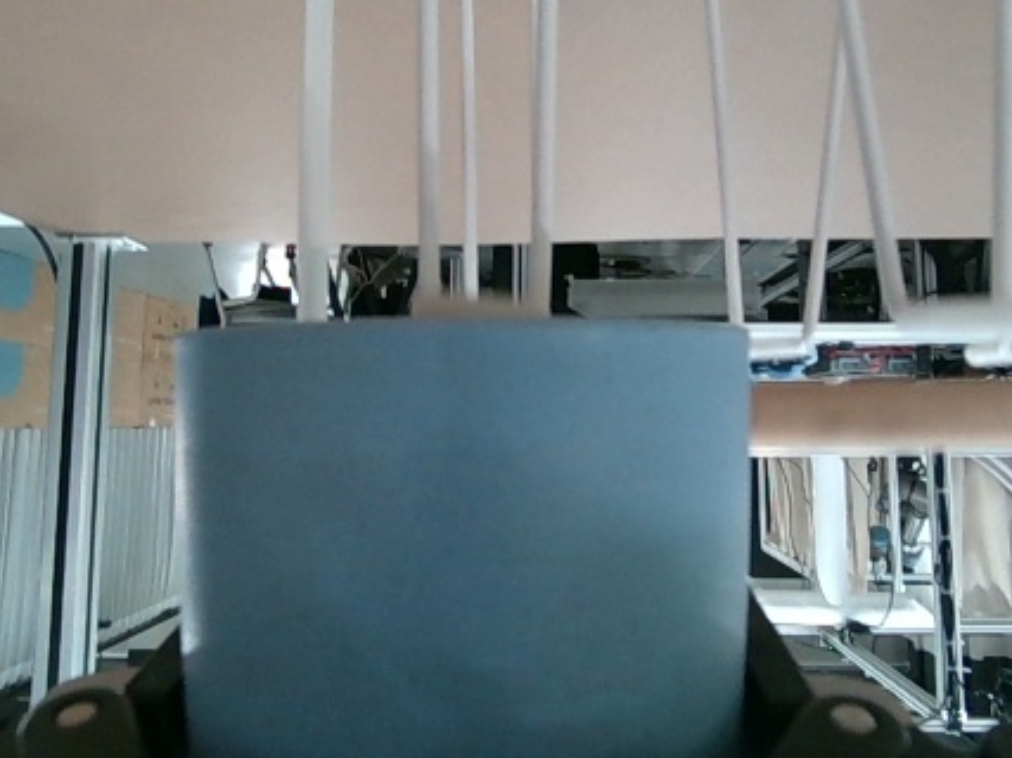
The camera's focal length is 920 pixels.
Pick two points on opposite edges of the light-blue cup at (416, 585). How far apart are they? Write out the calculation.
Real size ≈ 6.7 cm
Endpoints: (188, 585), (745, 585)
Size in the image = 745 - 188 = 557 px
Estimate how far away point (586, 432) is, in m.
0.102
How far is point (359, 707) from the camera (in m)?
0.098
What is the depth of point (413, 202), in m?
0.728
